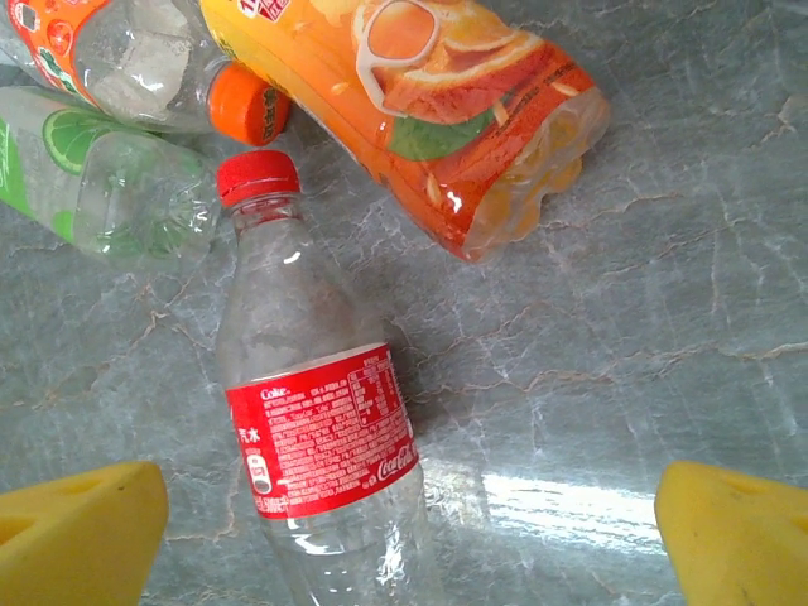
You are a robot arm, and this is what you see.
Prompt: If this image were projected onto a see-through screen, is the lime-labelled bottle at (89,183) on the left or right for viewers on the projector's side? Answer in JSON.
Response: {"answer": "left"}

Prompt: Would the lime-labelled bottle at (89,183) sit on the left once the photo is rotated through 180 degrees? Answer in JSON.
Response: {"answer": "no"}

Prompt: Which side of the frame, left or right, holds the orange-capped bottle at (126,62)? Answer in JSON.
Response: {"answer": "left"}

Prompt: Suppose both were swapped for identical balls at the same spots. Which ball would appear larger, the orange-labelled bottle at (417,102) or the orange-capped bottle at (126,62)? Answer in JSON.
Response: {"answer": "the orange-labelled bottle"}

Prompt: Rebuilding this photo as paper cutout layers, should the orange-capped bottle at (126,62) be placed in front of the orange-labelled bottle at (417,102)? Answer in JSON.
Response: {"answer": "no"}

Prompt: To put a marker next to the orange-capped bottle at (126,62) on the side nearest the orange-labelled bottle at (417,102), should it go on the left or right of the orange-capped bottle at (126,62) in the photo? Answer in JSON.
Response: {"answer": "right"}

